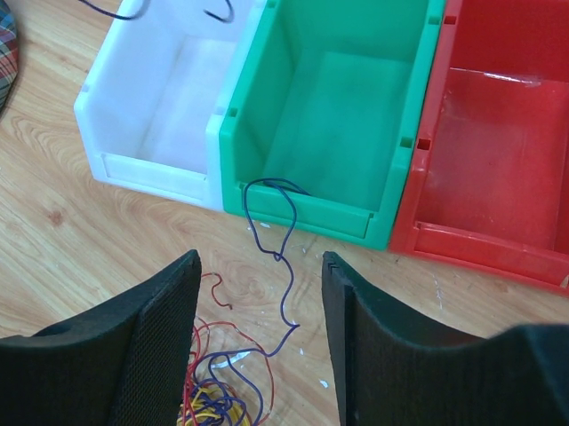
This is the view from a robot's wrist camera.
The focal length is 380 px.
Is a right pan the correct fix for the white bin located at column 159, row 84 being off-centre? no
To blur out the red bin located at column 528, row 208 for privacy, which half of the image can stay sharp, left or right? left
